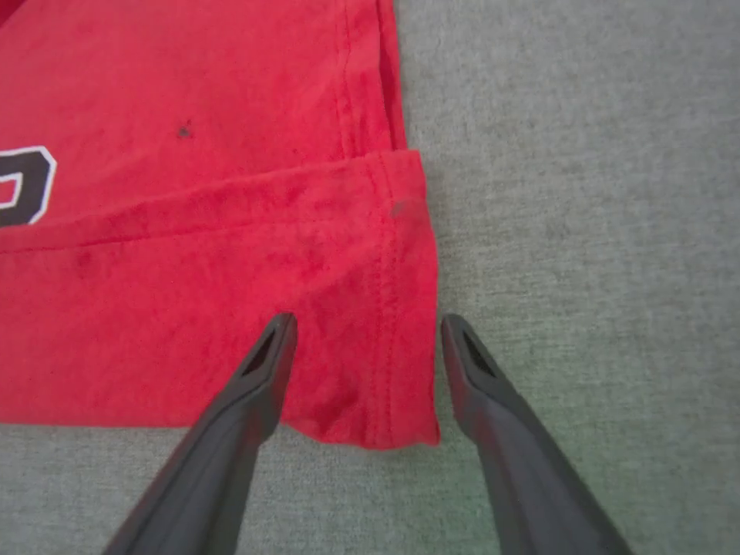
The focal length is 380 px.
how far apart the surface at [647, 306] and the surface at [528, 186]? My estimate is 4.9 cm.
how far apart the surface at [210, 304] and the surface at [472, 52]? My estimate is 13.1 cm.
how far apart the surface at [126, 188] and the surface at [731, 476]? My estimate is 21.4 cm.
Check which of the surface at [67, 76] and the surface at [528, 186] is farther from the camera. That would be the surface at [67, 76].
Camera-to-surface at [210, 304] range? Maybe 13.0 cm.
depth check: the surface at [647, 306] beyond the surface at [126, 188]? No.
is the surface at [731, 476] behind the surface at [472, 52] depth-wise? No.
